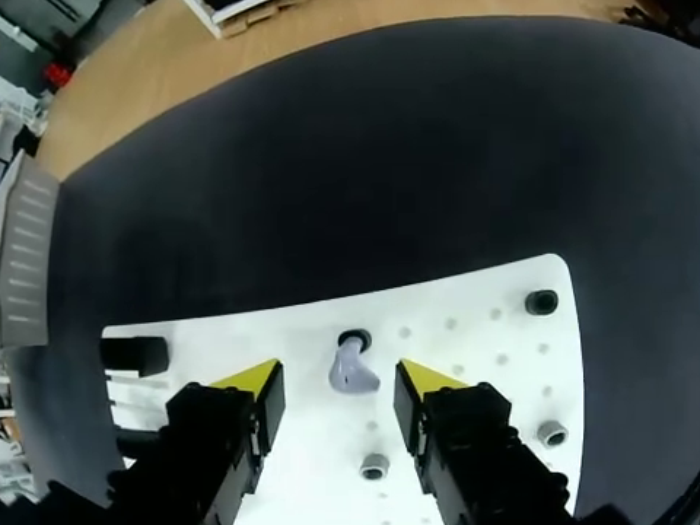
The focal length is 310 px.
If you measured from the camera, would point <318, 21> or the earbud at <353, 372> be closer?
The earbud at <353, 372>
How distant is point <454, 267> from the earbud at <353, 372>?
6.6 cm
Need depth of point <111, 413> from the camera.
17.4 cm
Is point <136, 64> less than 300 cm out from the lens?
Yep
